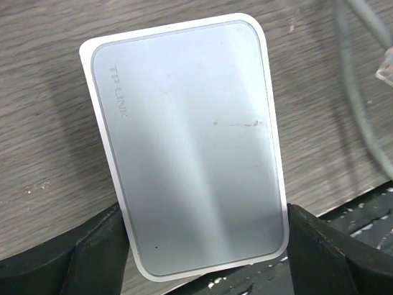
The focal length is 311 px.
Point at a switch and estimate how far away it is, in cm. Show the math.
Pixel: (187, 144)
Edges: (169, 25), (212, 271)
Span in pixels = √((212 − 169)² + (271 − 25)²) = 250 px
True span ≈ 10.1 cm
Distance from the camera = focal length × true span ÷ span in pixels = 311 × 10.1 ÷ 250 = 12.6 cm
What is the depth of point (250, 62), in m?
0.119
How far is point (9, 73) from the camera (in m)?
0.141
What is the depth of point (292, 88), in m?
0.185
